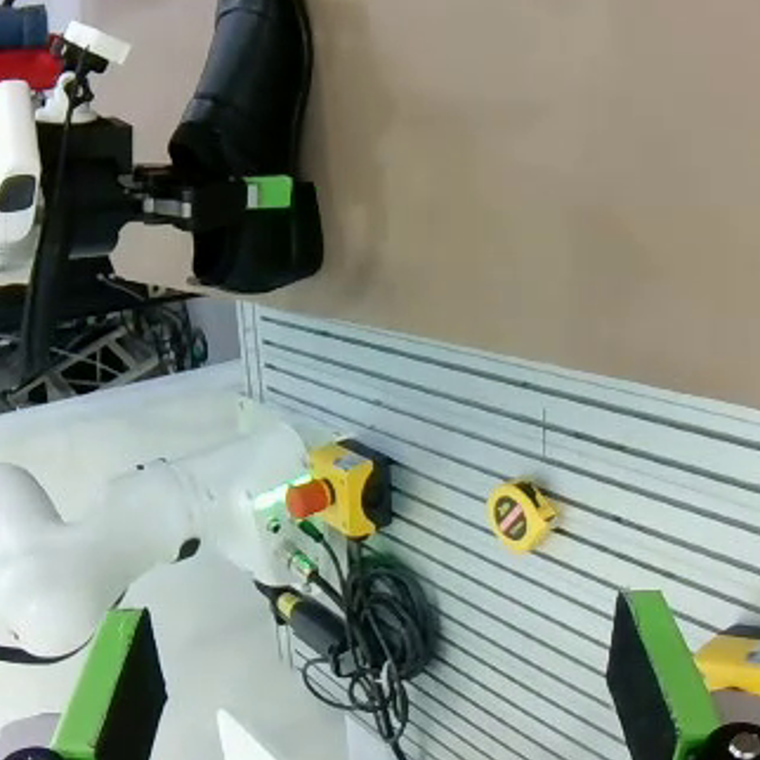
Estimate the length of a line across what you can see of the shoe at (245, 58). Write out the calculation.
Actual size ~ 7.7 cm
Edges: (208, 53), (311, 69)
Size in pixels = sqrt((311 - 208)**2 + (69 - 53)**2) = 104 px
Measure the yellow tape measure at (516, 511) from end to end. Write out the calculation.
Actual size ~ 5.8 cm
Edges: (494, 489), (541, 536)
Size in pixels = sqrt((541 - 494)**2 + (536 - 489)**2) = 66 px
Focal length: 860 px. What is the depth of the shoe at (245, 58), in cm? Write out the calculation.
Distance from the camera = focal length * actual size / size in pixels = 860 * 7.7 / 104 = 63.7 cm
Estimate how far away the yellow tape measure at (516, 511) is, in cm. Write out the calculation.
Distance from the camera = focal length * actual size / size in pixels = 860 * 5.8 / 66 = 75.6 cm
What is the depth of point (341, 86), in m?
0.58
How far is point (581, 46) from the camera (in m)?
0.41
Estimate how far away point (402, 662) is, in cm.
91.1
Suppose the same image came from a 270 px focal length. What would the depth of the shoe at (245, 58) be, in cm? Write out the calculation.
Distance from the camera = focal length * actual size / size in pixels = 270 * 7.7 / 104 = 20.0 cm
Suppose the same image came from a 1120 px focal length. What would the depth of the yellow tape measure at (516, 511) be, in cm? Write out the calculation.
Distance from the camera = focal length * actual size / size in pixels = 1120 * 5.8 / 66 = 98.4 cm
